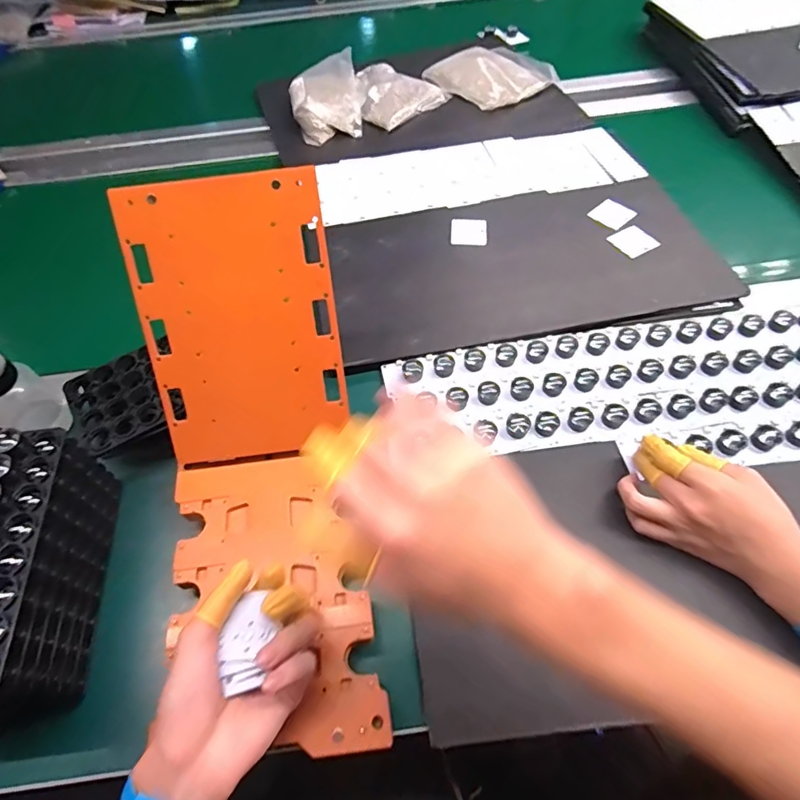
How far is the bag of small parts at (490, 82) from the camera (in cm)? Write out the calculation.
Edge pixels: (422, 73), (558, 81)
Actual span ≈ 23.4 cm
Span in pixels = sqrt((558 - 422)^2 + (81 - 73)^2) = 136 px
Focal length ≈ 500 px
Distance from the camera = focal length * actual span / span in pixels = 500 * 23.4 / 136 = 86.0 cm
